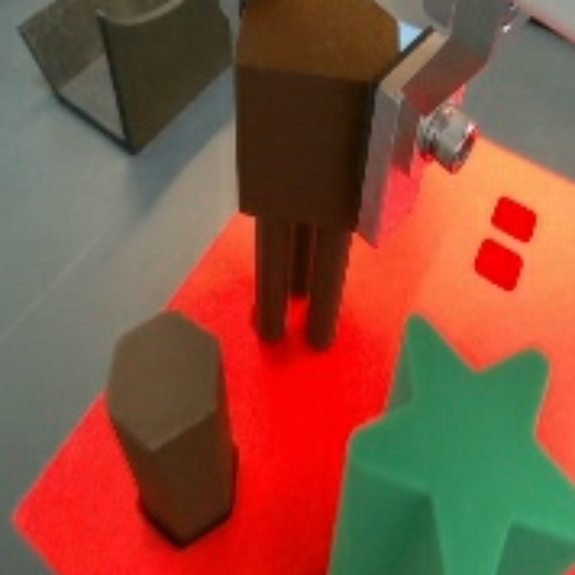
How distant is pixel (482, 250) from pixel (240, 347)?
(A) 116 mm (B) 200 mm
(A) 116 mm
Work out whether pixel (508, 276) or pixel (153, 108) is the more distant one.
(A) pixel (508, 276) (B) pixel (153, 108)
(B) pixel (153, 108)
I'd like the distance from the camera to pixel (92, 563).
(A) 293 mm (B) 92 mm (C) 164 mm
(C) 164 mm
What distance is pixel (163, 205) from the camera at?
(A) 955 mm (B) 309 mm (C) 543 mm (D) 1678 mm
(B) 309 mm
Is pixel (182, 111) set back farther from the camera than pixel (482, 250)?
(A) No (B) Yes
(B) Yes
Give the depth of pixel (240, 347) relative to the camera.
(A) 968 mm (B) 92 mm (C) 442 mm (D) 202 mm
(D) 202 mm
